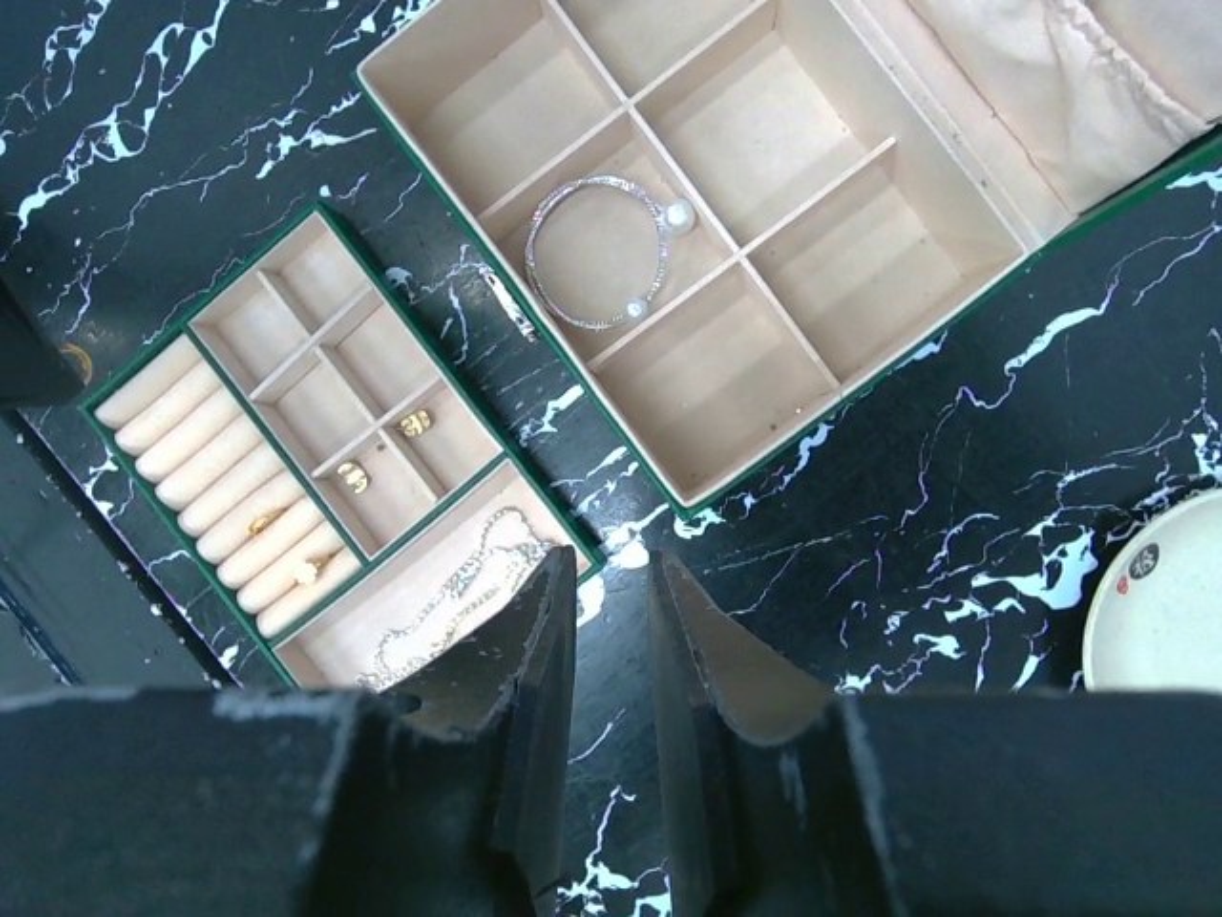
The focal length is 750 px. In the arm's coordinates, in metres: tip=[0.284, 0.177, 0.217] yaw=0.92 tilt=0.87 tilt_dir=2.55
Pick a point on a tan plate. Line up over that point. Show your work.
Tan plate: at (1152, 639)
Spot straight below the gripper: (648, 504)
Gap right in the picture ≈ 0.229 m
Gap up in the picture ≈ -0.062 m
Picture right, in the arm's axes = (cos(yaw), sin(yaw)) = (cos(0.92), sin(0.92)) = (0.606, 0.796)
Picture up, in the arm's axes = (-sin(yaw), cos(yaw)) = (-0.796, 0.606)
Move = gap right × picture right + gap up × picture up = 0.229 × (0.606, 0.796) + (-0.062) × (-0.796, 0.606) = (0.188, 0.145) m
New position = tip + move = (0.284, 0.177) + (0.188, 0.145) = (0.472, 0.322) m
Length of the move = √(0.188² + 0.145²) = 0.237 m
Lined up already (within 0.02 m)? 0.237 ≥ 0.02, so no
